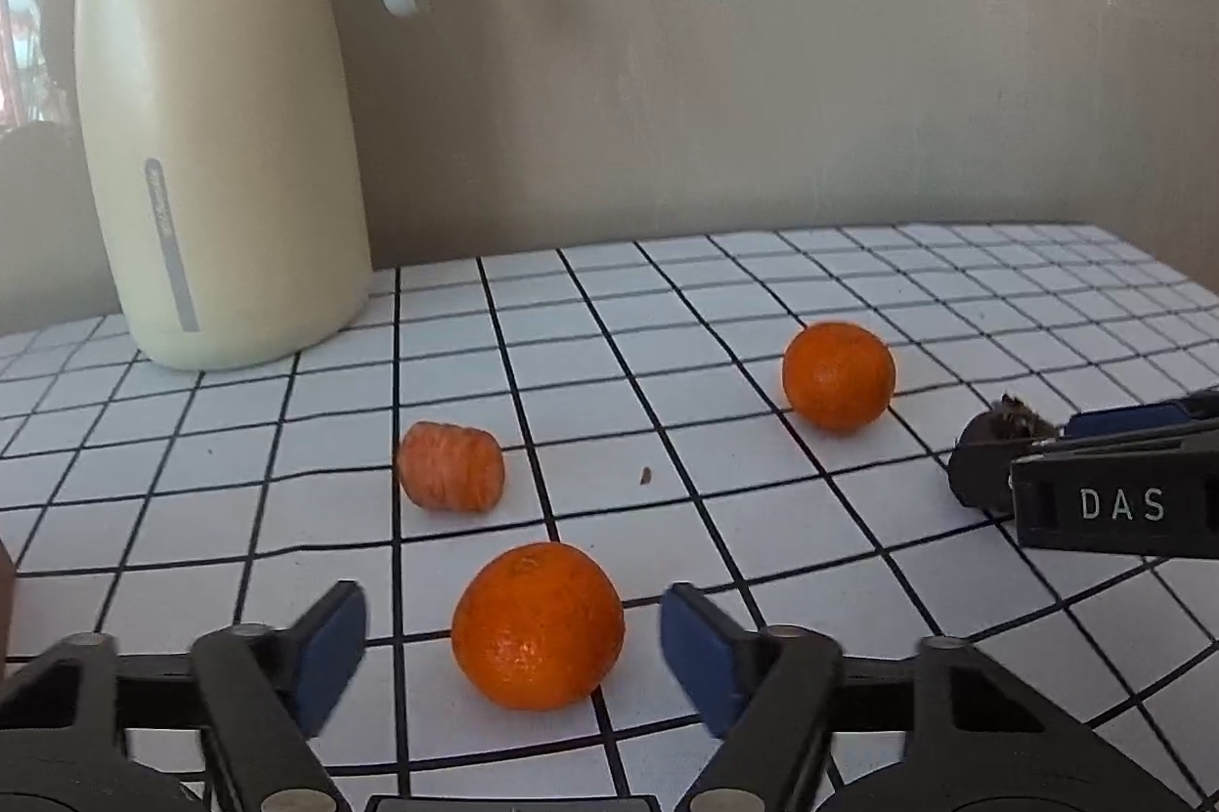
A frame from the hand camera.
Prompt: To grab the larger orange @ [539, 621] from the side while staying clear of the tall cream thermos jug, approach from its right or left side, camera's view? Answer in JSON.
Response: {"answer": "right"}

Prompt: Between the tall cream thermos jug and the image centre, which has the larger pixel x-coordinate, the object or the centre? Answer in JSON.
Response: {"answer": "the centre"}

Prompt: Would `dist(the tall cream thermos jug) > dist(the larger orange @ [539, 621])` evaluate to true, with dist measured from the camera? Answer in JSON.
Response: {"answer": "yes"}

